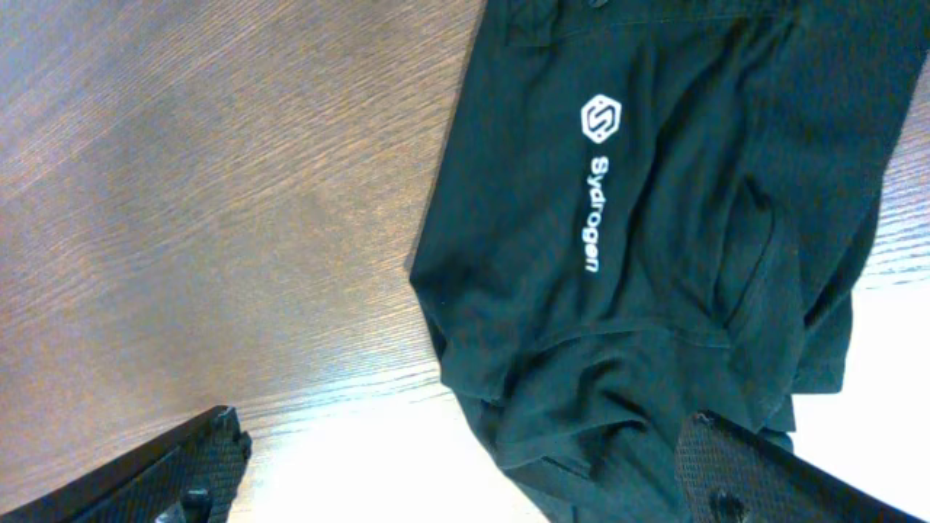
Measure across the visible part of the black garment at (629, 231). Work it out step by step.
True size ≈ 22.5 cm
Edge pixels: (437, 183), (850, 287)
Size in pixels = √((850 − 437)² + (287 − 183)²) = 426 px
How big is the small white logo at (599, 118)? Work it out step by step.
True size ≈ 2.2 cm
Edge pixels: (584, 134), (616, 102)
Size in pixels = √((616 − 584)² + (134 − 102)²) = 45 px
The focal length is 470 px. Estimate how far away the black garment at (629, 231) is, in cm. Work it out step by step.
Depth = focal length × true size ÷ size in pixels = 470 × 22.5 ÷ 426 = 24.8 cm
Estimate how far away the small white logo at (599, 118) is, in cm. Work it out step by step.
Depth = focal length × true size ÷ size in pixels = 470 × 2.2 ÷ 45 = 23.0 cm
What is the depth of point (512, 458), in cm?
28.9
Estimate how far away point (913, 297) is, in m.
0.237
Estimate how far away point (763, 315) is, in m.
0.232
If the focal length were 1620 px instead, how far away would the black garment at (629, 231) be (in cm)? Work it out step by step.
Depth = focal length × true size ÷ size in pixels = 1620 × 22.5 ÷ 426 = 85.6 cm
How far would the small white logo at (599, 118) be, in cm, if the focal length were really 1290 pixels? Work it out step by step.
Depth = focal length × true size ÷ size in pixels = 1290 × 2.2 ÷ 45 = 63.1 cm
